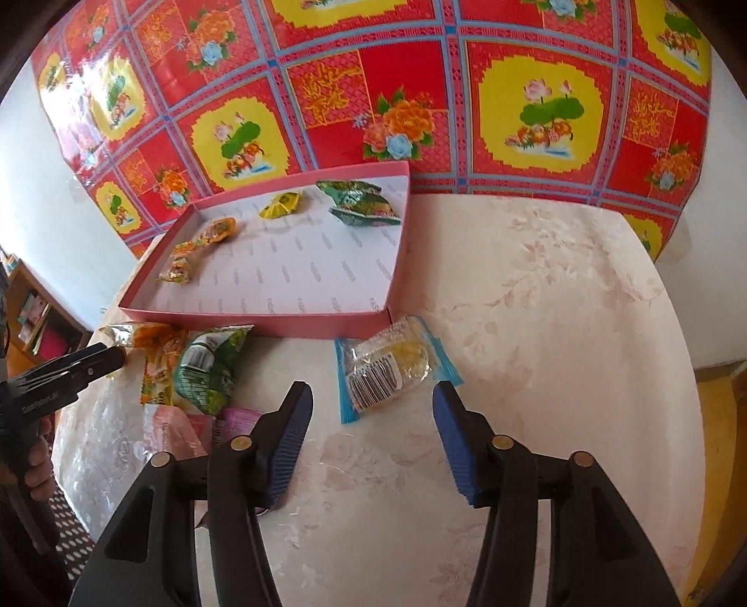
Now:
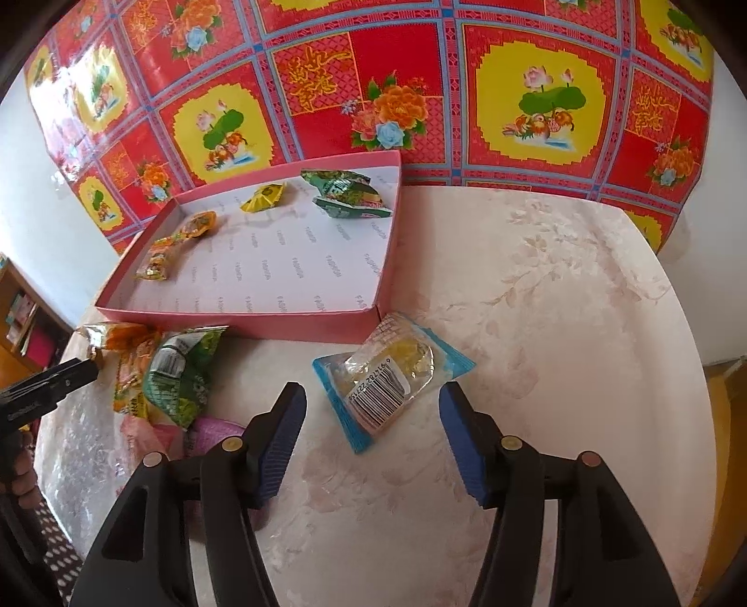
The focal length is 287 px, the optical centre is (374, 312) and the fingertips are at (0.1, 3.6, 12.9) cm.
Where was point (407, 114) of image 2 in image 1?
[415, 127]
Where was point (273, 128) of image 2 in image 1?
[289, 139]
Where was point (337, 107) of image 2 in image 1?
[349, 121]
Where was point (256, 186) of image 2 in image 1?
[273, 193]
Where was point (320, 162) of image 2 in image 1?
[334, 172]
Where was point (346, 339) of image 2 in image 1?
[360, 338]
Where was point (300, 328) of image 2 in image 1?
[318, 327]
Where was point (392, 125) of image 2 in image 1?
[401, 137]
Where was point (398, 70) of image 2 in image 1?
[405, 85]
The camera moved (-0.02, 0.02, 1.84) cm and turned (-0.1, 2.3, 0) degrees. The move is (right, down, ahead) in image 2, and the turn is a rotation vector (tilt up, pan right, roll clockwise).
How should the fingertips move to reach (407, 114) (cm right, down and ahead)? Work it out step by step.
In image 1: (415, 127)
Lens distortion: too large to triangulate
Depth by eye: about 19.0 cm
Right of the camera: about 2.7 cm
Down from the camera: about -15.9 cm
From the fingertips = (right, down, depth) - fingertips = (2.7, -15.9, 19.0) - (0.1, 3.6, 12.9) = (2.6, -19.5, 6.1) cm
Between the fingers? no
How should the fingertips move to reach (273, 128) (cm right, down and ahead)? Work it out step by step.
In image 1: (289, 139)
Lens distortion: too large to triangulate
Depth by eye: about 20.9 cm
Right of the camera: about -9.1 cm
Down from the camera: about -16.7 cm
From the fingertips = (right, down, depth) - fingertips = (-9.1, -16.7, 20.9) - (0.1, 3.6, 12.9) = (-9.2, -20.3, 8.0) cm
Between the fingers? no
